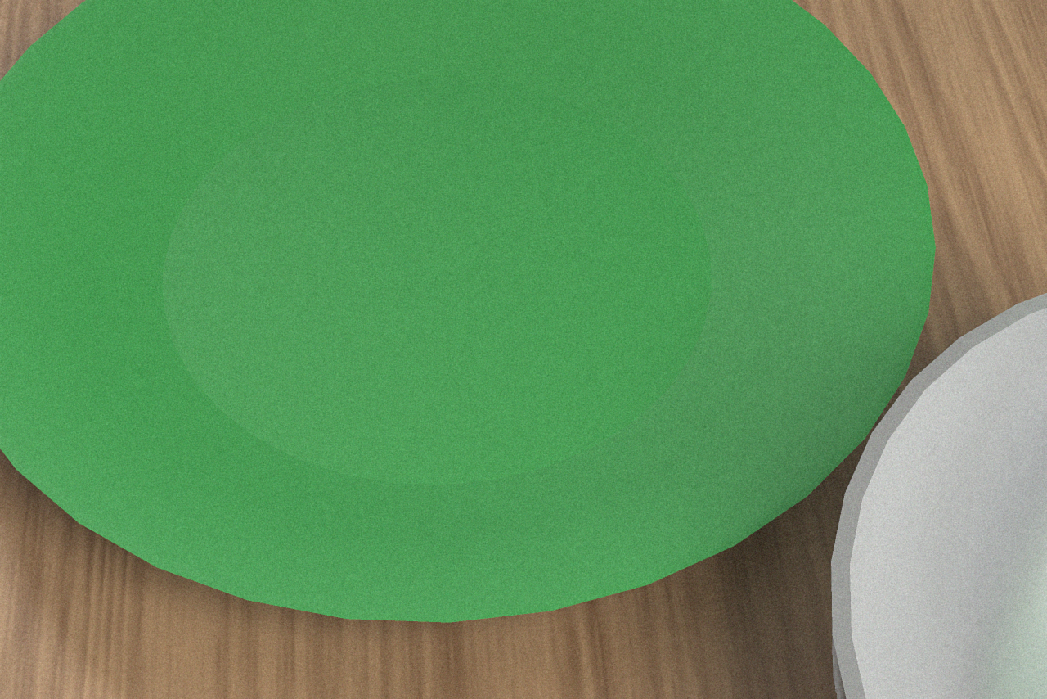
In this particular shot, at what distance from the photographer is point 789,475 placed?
37.9cm

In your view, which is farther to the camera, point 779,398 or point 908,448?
point 779,398

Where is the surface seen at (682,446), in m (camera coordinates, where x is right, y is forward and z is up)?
(0.032, 0.400, -0.020)

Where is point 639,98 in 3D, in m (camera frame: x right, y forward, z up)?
(0.027, 0.470, 0.059)

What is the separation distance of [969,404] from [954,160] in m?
0.123

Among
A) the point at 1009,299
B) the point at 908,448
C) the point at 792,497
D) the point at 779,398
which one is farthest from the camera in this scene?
the point at 1009,299

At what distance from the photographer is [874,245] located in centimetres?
42.2

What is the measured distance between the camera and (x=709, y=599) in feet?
1.271

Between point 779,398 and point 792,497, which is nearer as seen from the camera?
point 792,497

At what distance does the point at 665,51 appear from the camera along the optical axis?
472mm

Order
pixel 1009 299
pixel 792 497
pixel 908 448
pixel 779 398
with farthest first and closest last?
pixel 1009 299, pixel 779 398, pixel 792 497, pixel 908 448

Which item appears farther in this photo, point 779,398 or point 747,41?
point 747,41

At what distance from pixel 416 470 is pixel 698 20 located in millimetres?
140

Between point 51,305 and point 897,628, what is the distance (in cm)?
18.8

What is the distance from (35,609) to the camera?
1.262 feet

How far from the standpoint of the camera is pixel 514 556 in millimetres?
374

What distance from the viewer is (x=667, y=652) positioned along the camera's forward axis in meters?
0.380

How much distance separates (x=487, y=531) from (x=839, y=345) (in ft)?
0.274

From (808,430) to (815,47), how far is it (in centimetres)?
11.1

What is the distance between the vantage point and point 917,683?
1.154ft

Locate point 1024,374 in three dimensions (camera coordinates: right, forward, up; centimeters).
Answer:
(9.2, 36.5, -0.5)

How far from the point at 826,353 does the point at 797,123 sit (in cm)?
6.9

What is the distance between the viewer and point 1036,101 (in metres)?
0.481
